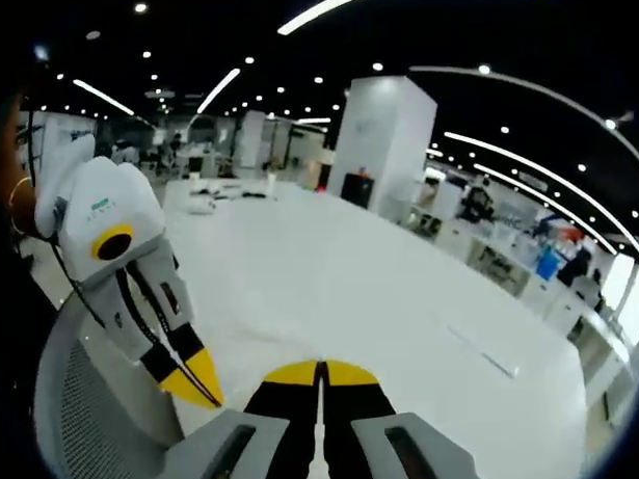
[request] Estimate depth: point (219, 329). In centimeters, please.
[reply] 32.2
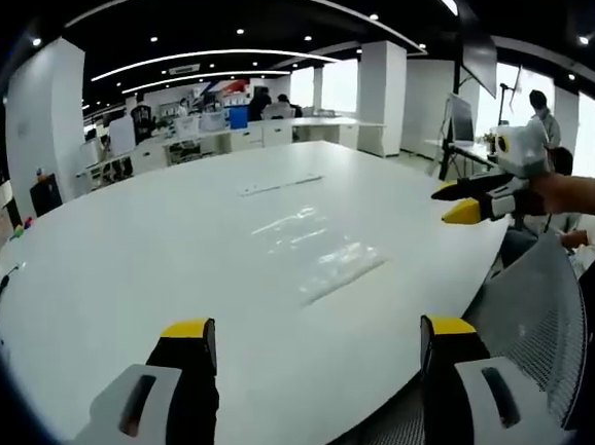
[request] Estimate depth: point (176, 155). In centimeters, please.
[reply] 392.4
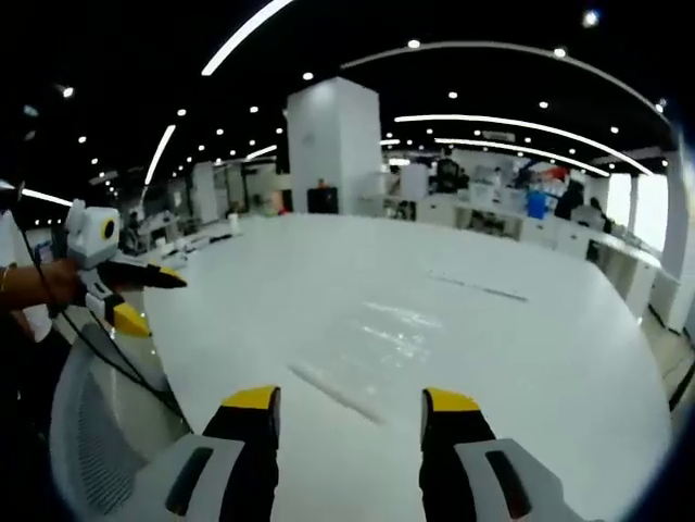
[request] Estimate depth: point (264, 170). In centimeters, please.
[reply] 470.4
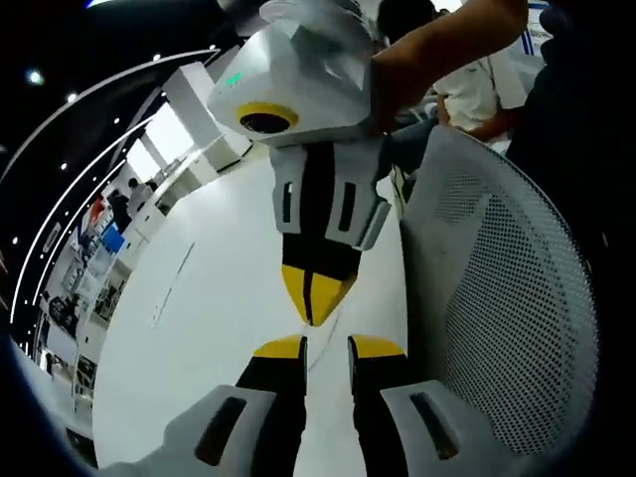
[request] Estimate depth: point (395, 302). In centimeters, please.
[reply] 24.0
